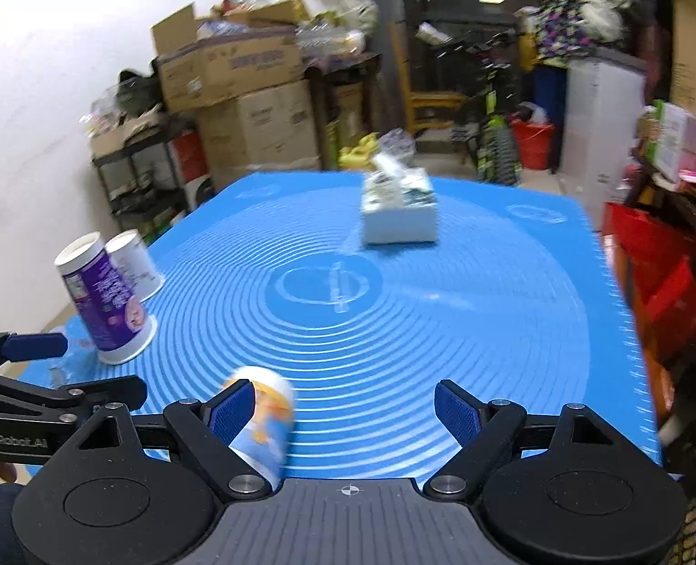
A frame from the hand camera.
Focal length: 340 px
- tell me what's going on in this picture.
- a black gripper with blue pads is over a blue table surface patterned with white rings, with a few paper cups and a tissue box on it and a cluttered room with cardboard boxes and a bike behind.
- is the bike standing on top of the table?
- no, the bike is on the floor in the background.
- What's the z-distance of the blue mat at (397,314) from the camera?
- 32 cm.
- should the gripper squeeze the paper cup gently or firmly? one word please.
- gently
